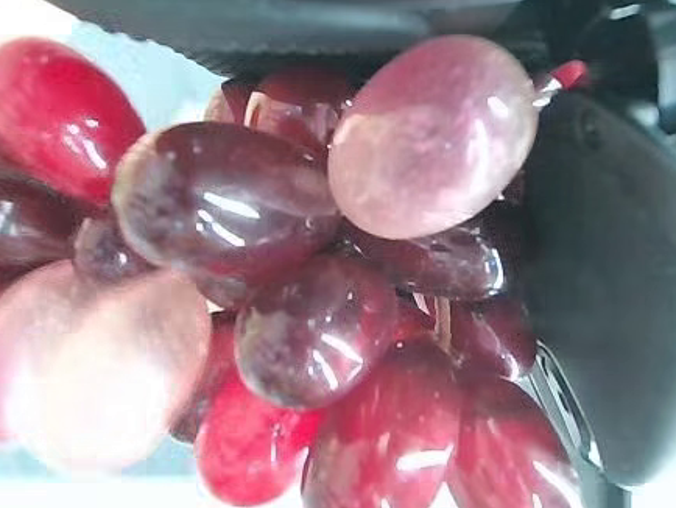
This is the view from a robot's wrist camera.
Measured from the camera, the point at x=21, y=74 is 0.067 meters away.
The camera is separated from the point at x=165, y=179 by 0.053 meters.
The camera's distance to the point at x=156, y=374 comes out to 0.072 meters.
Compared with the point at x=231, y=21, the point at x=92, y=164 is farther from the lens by 0.022 meters.
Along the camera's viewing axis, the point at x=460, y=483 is 0.072 meters out.
